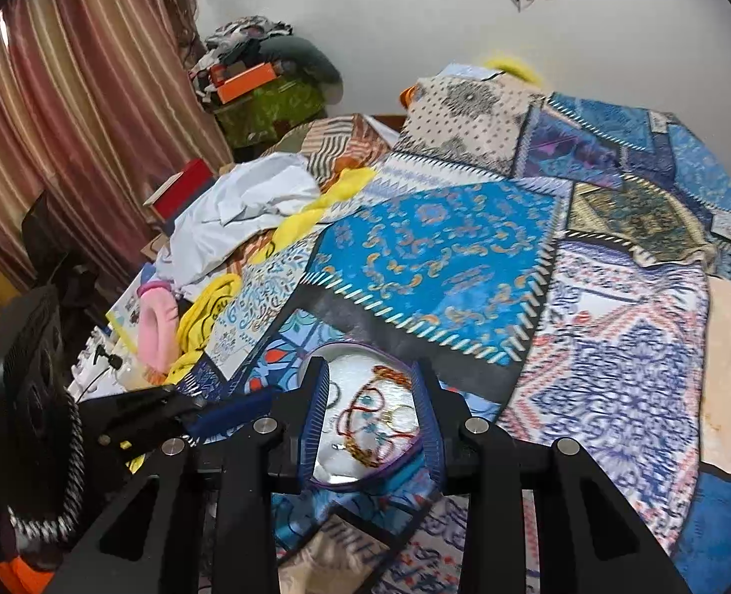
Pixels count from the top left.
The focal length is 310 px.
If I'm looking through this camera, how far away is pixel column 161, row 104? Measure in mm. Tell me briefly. Along the camera's viewing axis, pixel column 161, row 104 is 1161 millimetres out.
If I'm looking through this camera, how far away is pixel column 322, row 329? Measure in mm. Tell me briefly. Along the camera's viewing axis, pixel column 322, row 329 is 256 millimetres out.
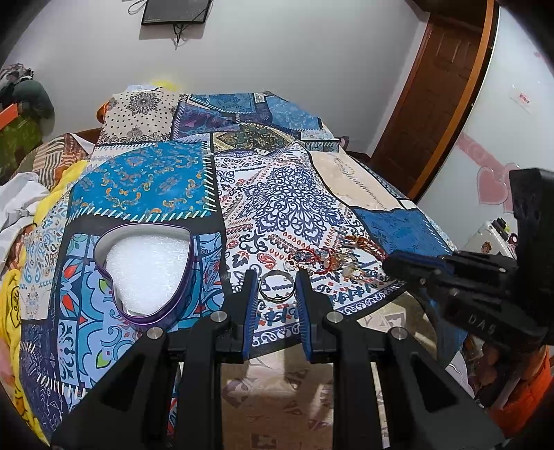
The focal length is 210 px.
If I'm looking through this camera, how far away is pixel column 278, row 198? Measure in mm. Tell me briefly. Along the camera's viewing axis, pixel column 278, row 198 is 234 millimetres out.
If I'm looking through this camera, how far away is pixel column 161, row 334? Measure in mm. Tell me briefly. Along the camera's viewing axis, pixel column 161, row 334 is 64 millimetres out.
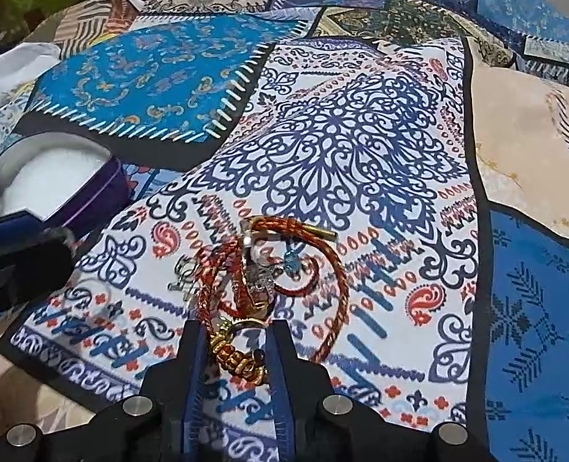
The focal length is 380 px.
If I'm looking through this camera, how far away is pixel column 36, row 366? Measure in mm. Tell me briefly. Along the camera's viewing axis, pixel column 36, row 366 is 108 millimetres out.
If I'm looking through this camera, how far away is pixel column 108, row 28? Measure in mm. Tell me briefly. Along the camera's viewing axis, pixel column 108, row 28 is 836 millimetres out.
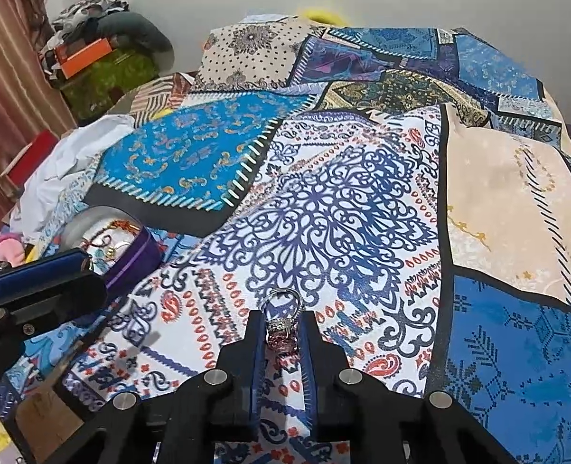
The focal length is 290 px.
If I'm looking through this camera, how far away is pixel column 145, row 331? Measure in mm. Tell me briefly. Along the camera's viewing axis, pixel column 145, row 331 is 138 millimetres out.
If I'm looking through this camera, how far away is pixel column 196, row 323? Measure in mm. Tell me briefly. Along the camera's viewing axis, pixel column 196, row 323 is 136 millimetres out.
